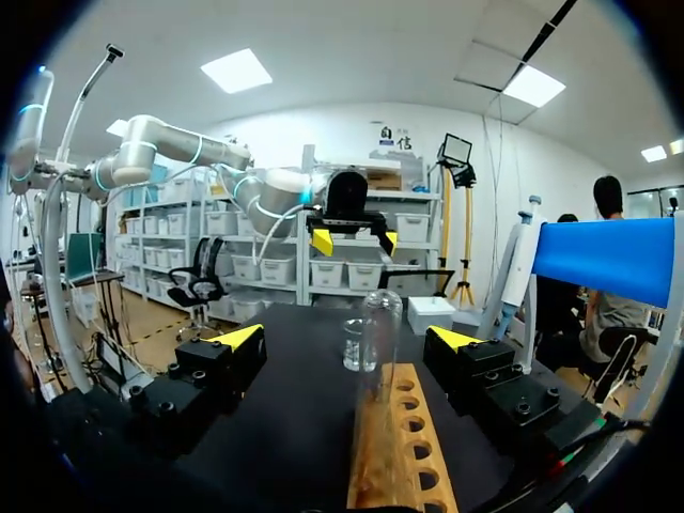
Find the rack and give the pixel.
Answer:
[401,454]

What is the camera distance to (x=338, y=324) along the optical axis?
1.925 ft

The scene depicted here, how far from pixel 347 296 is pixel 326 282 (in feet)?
0.998

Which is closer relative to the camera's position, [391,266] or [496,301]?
[496,301]

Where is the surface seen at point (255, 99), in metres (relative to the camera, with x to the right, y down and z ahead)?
(-1.103, -1.837, 2.155)

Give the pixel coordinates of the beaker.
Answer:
(353, 346)

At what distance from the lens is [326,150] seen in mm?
2363

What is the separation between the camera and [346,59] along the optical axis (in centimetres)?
153.7

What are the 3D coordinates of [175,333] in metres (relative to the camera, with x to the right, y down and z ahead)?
(-1.686, 0.831, 1.648)

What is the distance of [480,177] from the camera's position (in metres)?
2.178

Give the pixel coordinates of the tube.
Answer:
(379,335)

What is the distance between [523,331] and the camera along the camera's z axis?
1.581m

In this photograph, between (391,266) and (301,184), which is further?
(391,266)

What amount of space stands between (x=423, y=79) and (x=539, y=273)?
2.400 m

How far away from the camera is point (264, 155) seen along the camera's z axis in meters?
2.449

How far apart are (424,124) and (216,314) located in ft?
10.432

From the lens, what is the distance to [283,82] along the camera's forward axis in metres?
1.886

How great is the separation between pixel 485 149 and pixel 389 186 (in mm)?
1424

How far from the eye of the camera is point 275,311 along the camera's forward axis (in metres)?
0.663

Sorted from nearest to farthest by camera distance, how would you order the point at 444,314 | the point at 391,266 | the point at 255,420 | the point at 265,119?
the point at 255,420
the point at 444,314
the point at 391,266
the point at 265,119
